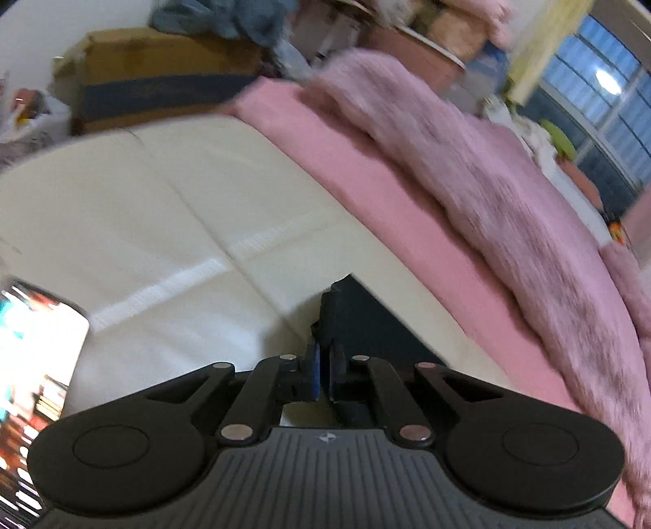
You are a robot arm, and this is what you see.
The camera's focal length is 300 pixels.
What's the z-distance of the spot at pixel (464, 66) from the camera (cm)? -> 134.9 cm
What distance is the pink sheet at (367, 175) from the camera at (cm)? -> 39.4 cm
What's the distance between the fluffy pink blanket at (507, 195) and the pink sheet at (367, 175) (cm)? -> 18.9 cm
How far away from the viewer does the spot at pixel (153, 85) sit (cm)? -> 69.7 cm
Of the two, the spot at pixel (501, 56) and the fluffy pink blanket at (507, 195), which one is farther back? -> the spot at pixel (501, 56)
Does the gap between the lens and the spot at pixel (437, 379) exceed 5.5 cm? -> yes
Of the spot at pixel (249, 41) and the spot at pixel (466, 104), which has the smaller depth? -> the spot at pixel (249, 41)
